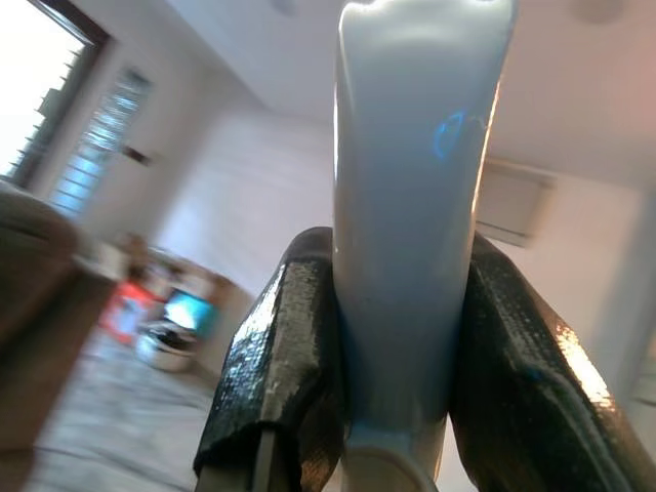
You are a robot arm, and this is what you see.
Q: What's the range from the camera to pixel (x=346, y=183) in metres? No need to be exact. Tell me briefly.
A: 0.06m.
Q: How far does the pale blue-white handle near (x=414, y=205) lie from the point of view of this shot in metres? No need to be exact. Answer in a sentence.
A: It's about 0.06m away.
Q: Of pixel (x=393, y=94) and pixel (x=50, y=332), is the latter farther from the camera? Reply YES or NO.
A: YES
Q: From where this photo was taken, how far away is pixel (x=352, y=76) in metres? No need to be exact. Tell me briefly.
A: Roughly 0.06m from the viewpoint.
